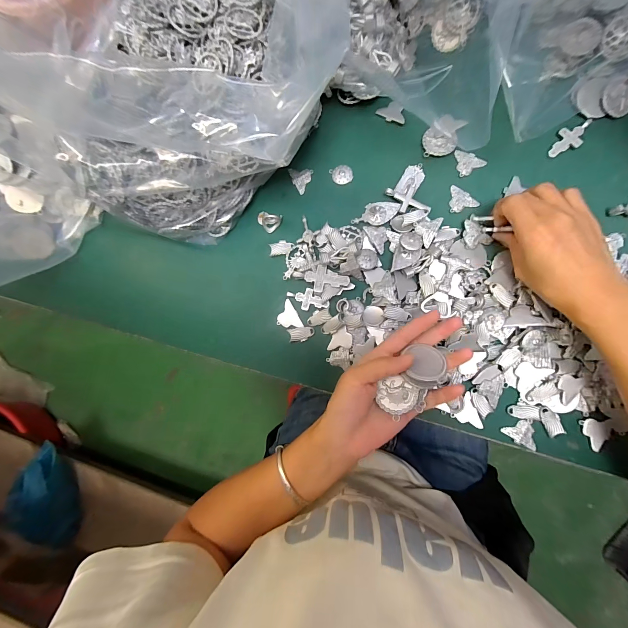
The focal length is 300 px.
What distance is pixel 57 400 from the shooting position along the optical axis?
1162mm

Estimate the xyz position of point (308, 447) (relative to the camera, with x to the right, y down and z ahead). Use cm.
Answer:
(-0.5, 12.2, 27.3)

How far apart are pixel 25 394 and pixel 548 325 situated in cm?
165.2

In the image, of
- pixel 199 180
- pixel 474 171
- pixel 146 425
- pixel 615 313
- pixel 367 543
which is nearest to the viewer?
pixel 367 543

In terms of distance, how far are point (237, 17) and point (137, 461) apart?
1.309 metres

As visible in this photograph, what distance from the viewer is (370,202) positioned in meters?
0.343

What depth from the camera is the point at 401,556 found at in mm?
206

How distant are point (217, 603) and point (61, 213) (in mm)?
429

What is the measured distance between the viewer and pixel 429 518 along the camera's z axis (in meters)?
0.268

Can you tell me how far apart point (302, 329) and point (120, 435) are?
1127mm

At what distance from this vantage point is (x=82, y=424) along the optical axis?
1135mm

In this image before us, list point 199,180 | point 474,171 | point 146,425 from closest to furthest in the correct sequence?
point 199,180
point 474,171
point 146,425

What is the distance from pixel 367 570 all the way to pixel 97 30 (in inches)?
20.22

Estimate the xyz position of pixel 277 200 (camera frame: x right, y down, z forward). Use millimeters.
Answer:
(-44, -137, 361)

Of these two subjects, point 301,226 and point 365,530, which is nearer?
point 365,530

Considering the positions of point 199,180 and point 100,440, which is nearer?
point 199,180

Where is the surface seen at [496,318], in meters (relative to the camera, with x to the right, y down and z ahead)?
(0.187, 0.005, 0.305)

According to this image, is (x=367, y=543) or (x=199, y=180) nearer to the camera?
(x=367, y=543)

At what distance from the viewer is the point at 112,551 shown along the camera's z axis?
240 millimetres

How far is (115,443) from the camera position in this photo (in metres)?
1.102

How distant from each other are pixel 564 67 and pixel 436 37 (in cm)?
14.2

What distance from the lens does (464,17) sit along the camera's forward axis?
1.067 ft

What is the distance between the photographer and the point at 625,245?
0.305 m
